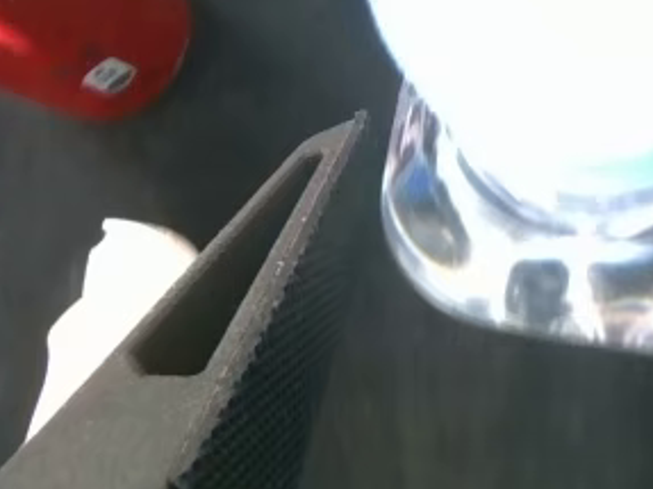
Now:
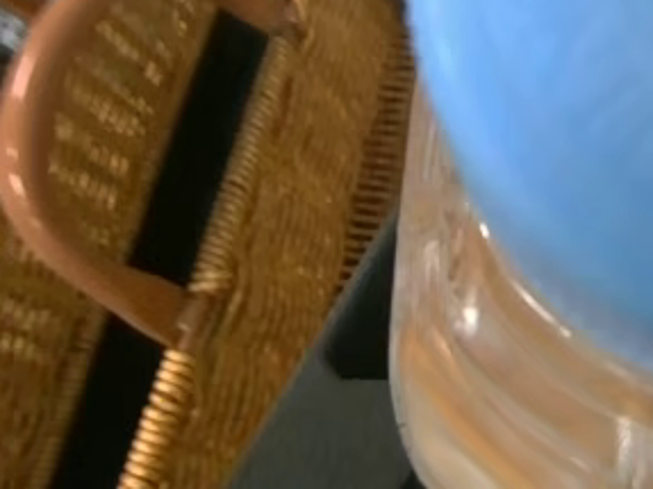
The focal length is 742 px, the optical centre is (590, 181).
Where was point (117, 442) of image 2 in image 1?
out of view
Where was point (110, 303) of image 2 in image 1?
out of view
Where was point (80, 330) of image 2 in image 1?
out of view
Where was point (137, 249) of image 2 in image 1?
out of view
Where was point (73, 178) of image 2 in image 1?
out of view
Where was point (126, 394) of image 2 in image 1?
out of view
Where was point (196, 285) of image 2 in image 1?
out of view
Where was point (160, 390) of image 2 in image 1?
out of view
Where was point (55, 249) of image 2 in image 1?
out of view
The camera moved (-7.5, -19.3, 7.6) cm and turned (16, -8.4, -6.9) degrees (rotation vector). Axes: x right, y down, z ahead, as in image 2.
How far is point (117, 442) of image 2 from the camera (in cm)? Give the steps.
Match in image 1: out of view, so can't triangulate
Estimated depth ≈ 27.0 cm
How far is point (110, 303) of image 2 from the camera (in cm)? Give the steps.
Match in image 1: out of view, so can't triangulate
Estimated depth ≈ 19.6 cm
